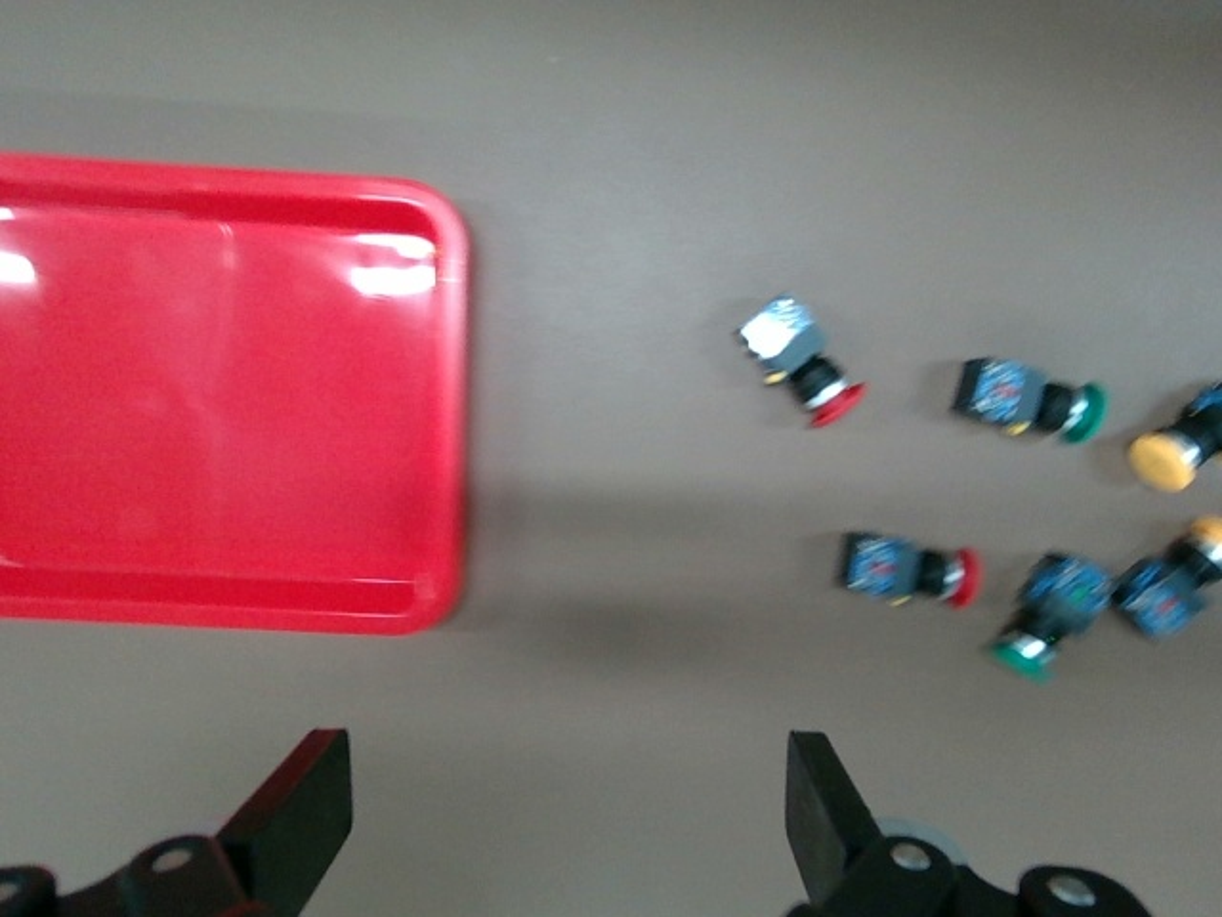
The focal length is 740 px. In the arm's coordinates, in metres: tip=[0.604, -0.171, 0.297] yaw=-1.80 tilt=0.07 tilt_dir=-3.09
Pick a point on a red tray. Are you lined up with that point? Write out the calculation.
Red tray: at (235, 344)
Spot straight below the gripper: (590, 491)
Gap right in the picture ≈ -0.211 m
Gap up in the picture ≈ 0.096 m
Picture right, in the arm's axes = (cos(yaw), sin(yaw)) = (cos(-1.80), sin(-1.80)) = (-0.227, -0.974)
Picture up, in the arm's axes = (-sin(yaw), cos(yaw)) = (0.974, -0.227)
Move = gap right × picture right + gap up × picture up = -0.211 × (-0.227, -0.974) + 0.096 × (0.974, -0.227) = (0.141, 0.184) m
New position = tip + move = (0.604, -0.171) + (0.141, 0.184) = (0.745, 0.013) m
Distance to move = √(0.141² + 0.184²) = 0.232 m
Lined up (within 0.02 m)? 0.232 ≥ 0.02, so no
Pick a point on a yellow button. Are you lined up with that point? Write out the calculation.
Yellow button: at (1156, 457)
Spot straight below the gripper: (590, 491)
Gap right in the picture ≈ 0.348 m
Gap up in the picture ≈ 0.015 m
Picture right, in the arm's axes = (cos(yaw), sin(yaw)) = (cos(-1.80), sin(-1.80)) = (-0.227, -0.974)
Picture up, in the arm's axes = (-sin(yaw), cos(yaw)) = (0.974, -0.227)
Move = gap right × picture right + gap up × picture up = 0.348 × (-0.227, -0.974) + 0.015 × (0.974, -0.227) = (-0.064, -0.342) m
New position = tip + move = (0.604, -0.171) + (-0.064, -0.342) = (0.540, -0.513) m
Distance to move = √((-0.064)² + (-0.342)²) = 0.348 m
Lined up (within 0.02 m)? 0.348 ≥ 0.02, so no
